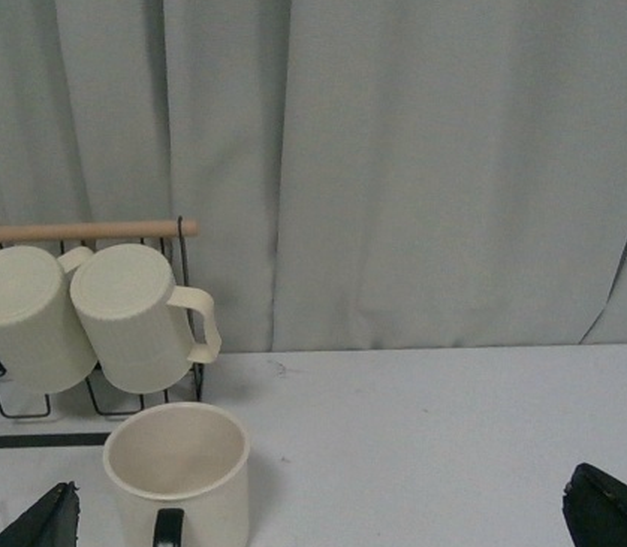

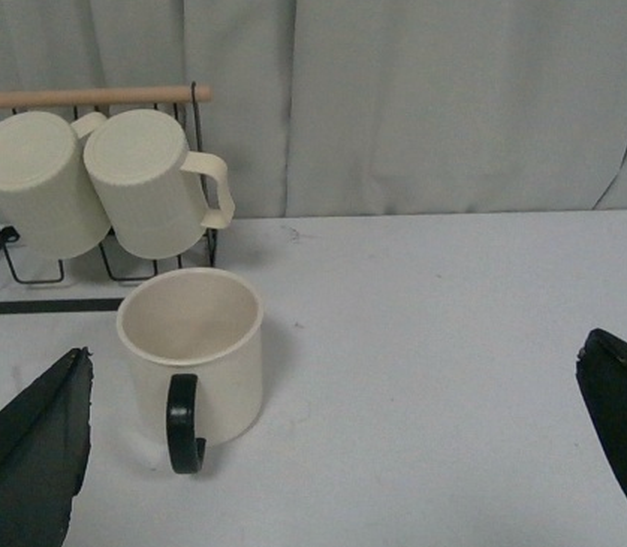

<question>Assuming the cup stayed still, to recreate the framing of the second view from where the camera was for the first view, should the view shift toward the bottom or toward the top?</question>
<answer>toward the bottom</answer>
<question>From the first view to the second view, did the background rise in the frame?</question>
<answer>yes</answer>
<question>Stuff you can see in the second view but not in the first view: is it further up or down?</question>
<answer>down</answer>
